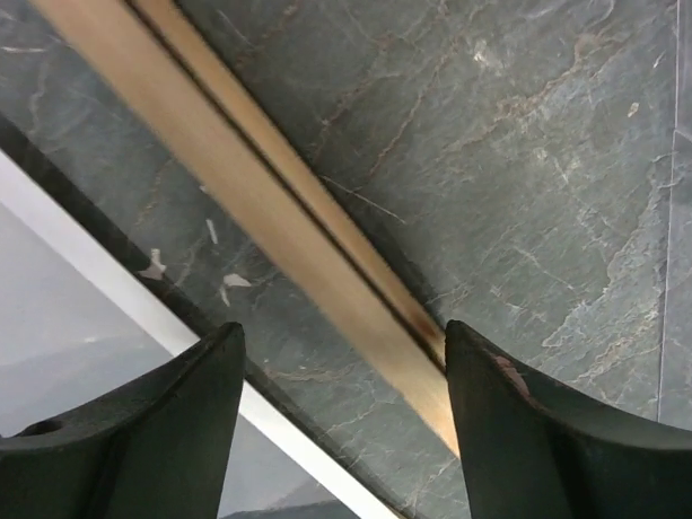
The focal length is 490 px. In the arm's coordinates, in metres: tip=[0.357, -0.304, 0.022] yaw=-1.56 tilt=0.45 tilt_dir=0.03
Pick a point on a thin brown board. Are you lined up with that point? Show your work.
Thin brown board: pixel (99, 25)
Where the gripper would land: (342, 321)
Error right in the image ≈ -0.056 m
Error up in the image ≈ 0.085 m
Image right, in the arm's axes = (cos(yaw), sin(yaw)) = (cos(-1.56), sin(-1.56)) = (0.011, -1.000)
Image up, in the arm's axes = (-sin(yaw), cos(yaw)) = (1.000, 0.011)
Move = error right · image right + error up · image up = -0.056 · (0.011, -1.000) + 0.085 · (1.000, 0.011) = (0.084, 0.057) m
Target = tip + move = (0.357, -0.304) + (0.084, 0.057) = (0.441, -0.247) m
Length of the move = √(0.084² + 0.057²) = 0.102 m
Lined up (within 0.02 m)? 0.102 ≥ 0.02, so no
